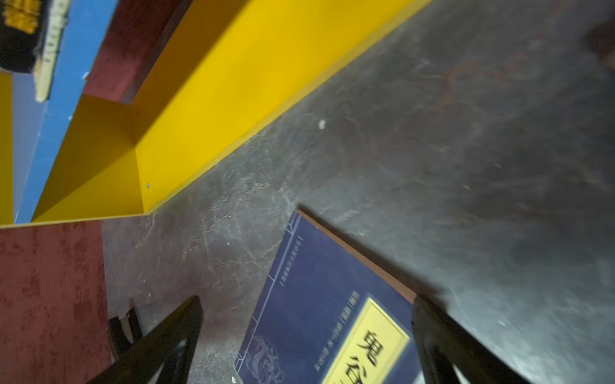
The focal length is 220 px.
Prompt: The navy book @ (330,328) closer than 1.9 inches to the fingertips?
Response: No.

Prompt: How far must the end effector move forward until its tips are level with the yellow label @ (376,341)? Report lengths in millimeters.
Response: 23 millimeters.

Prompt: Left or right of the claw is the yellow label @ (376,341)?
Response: Easy: right.

